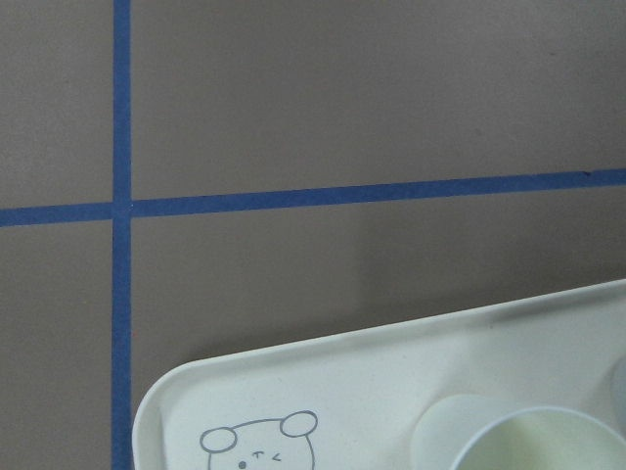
ok so the point at (276, 404) and the point at (333, 44), which one is further away from the camera in this shot
=> point at (333, 44)
Measure the straight-line distance from the point at (333, 44) to the point at (364, 348). In metres, please. No need to be exact.
=> 0.18
How far does the camera sit from the point at (364, 348)? In metres, please. No need to be exact.
=> 0.24
From the camera, how far is the point at (102, 103)? In metres, please. No need to be exact.
=> 0.26
Camera distance of the point at (245, 326)? In metres, please. No need to be exact.
=> 0.24
Estimate depth: the point at (488, 259). In metres, please. No need to be exact.
=> 0.25
What's the depth to the point at (286, 391)? In metres, please. No need to be exact.
=> 0.23
